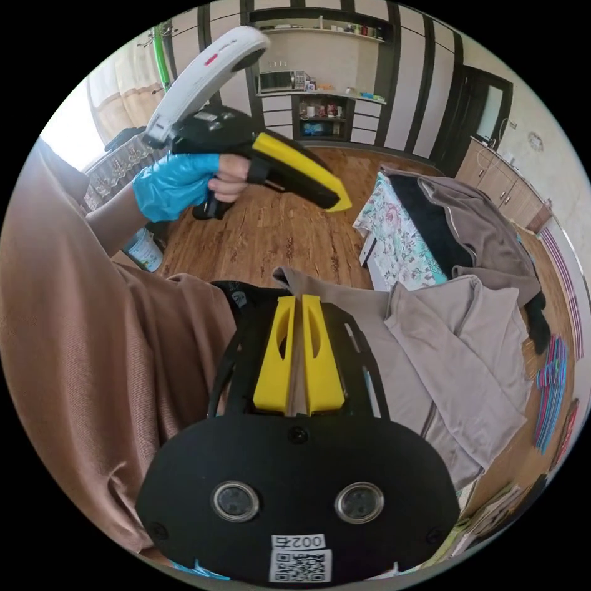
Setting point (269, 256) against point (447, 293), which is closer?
point (447, 293)

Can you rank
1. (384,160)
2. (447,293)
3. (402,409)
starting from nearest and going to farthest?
1. (402,409)
2. (447,293)
3. (384,160)

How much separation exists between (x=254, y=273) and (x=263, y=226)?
2.513 ft

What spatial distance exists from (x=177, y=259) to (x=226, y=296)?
2.25 metres

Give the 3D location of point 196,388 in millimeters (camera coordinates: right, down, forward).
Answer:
(-140, 130, 202)

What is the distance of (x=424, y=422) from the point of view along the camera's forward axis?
316 millimetres

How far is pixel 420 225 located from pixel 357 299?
0.69 meters

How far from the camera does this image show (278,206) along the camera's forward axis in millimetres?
2408

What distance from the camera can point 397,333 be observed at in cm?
36.2

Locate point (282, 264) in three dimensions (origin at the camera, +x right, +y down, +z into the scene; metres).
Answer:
(-0.146, -0.347, 1.912)

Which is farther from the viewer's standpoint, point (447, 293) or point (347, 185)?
point (347, 185)

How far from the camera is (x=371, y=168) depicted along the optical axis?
117.08 inches

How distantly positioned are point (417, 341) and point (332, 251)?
1.73m

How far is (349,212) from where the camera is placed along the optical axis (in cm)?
228.1

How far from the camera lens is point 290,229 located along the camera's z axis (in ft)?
7.11

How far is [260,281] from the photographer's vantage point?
1.82 metres

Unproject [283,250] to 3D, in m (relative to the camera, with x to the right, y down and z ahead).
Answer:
(-0.148, -0.530, 2.012)

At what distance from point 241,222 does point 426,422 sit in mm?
2659

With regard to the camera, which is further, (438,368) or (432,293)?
(432,293)

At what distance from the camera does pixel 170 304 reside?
0.26 metres

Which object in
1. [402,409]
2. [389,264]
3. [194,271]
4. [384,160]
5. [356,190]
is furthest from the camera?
[384,160]

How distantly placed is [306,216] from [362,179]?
1648 mm

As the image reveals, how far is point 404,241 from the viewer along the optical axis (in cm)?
87.8
